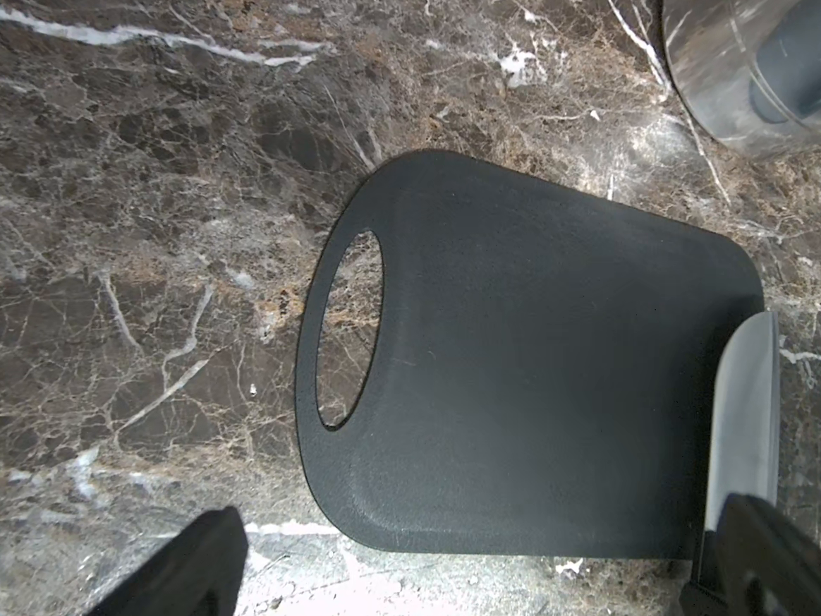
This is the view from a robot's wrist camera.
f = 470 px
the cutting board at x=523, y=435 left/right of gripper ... Right.
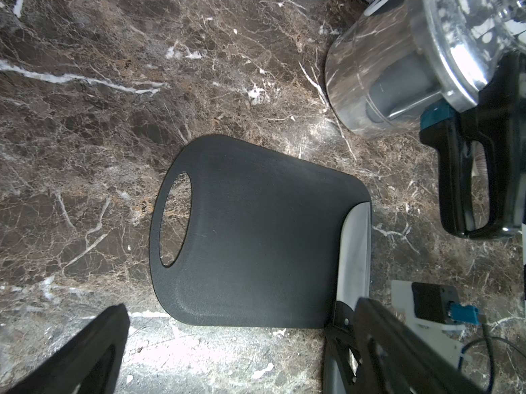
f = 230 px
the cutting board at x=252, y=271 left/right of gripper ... Right.
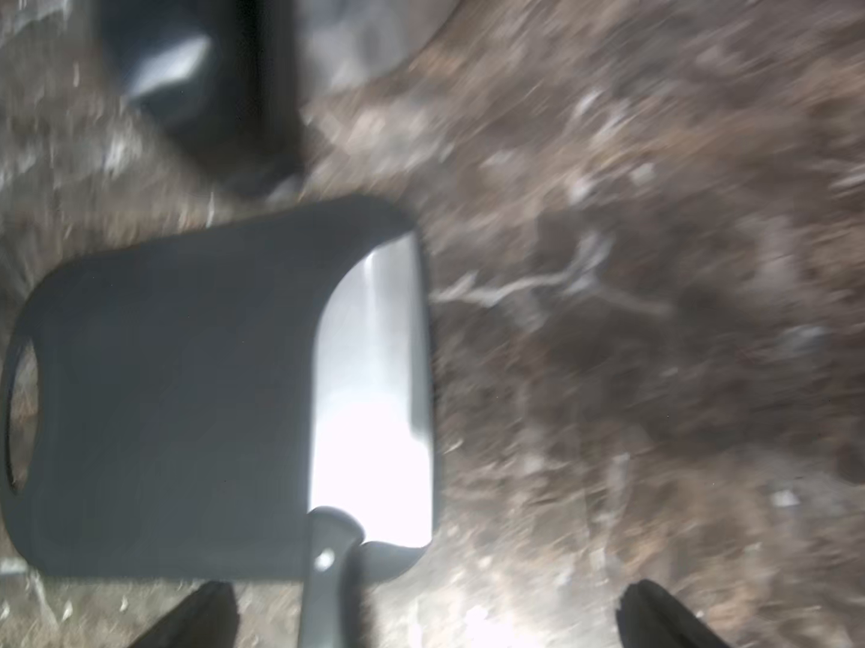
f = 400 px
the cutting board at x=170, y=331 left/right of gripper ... Left.
